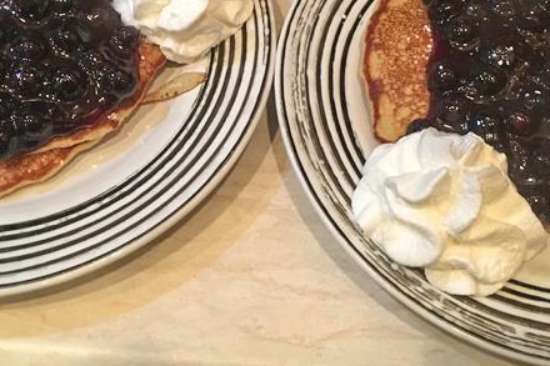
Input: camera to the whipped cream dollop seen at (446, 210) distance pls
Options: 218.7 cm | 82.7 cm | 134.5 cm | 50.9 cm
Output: 50.9 cm
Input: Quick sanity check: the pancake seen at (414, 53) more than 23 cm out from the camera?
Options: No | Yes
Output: Yes
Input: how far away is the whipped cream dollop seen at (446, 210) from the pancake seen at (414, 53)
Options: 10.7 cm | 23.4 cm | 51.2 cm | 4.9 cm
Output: 10.7 cm
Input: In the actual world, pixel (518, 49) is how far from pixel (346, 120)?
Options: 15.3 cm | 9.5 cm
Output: 9.5 cm
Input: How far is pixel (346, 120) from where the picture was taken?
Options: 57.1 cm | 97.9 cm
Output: 57.1 cm
